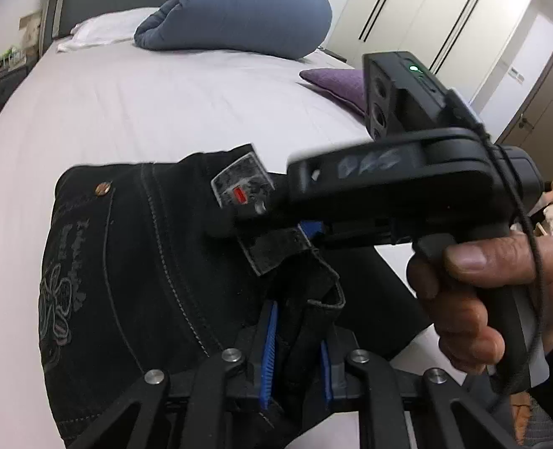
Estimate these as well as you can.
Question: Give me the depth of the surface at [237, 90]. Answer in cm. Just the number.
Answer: 54.7

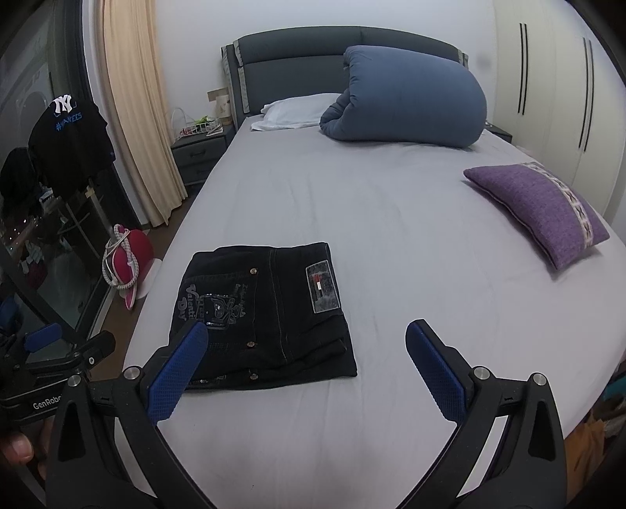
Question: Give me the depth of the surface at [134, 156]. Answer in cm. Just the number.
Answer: 154.1

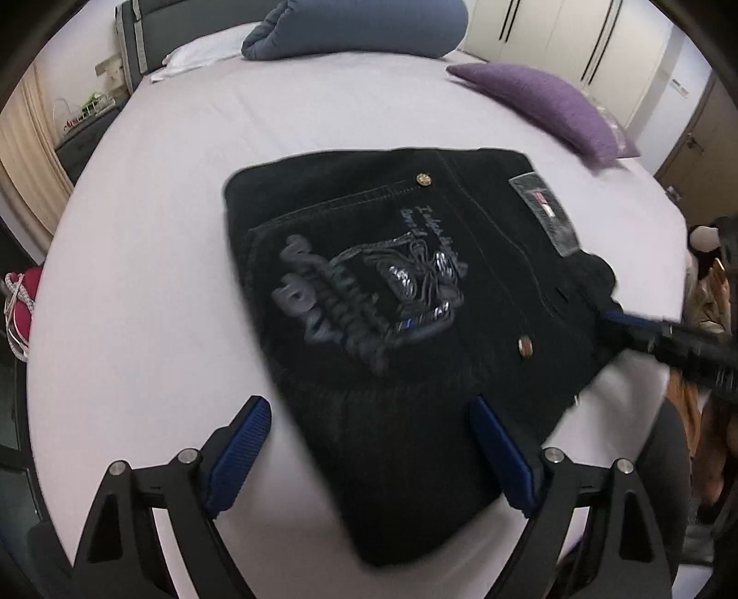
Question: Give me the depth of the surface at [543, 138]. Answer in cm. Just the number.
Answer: 40.6

